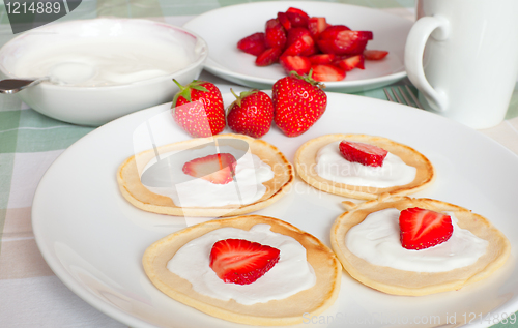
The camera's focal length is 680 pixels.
The real-world width of the whole strawberry @ 297,103 is close to 1.3 in.
The physical length of the pancake @ 234,308 comes to roughly 3.7 in.
At its longest, the red strawberry @ 241,260 measures roughly 1.3 in.
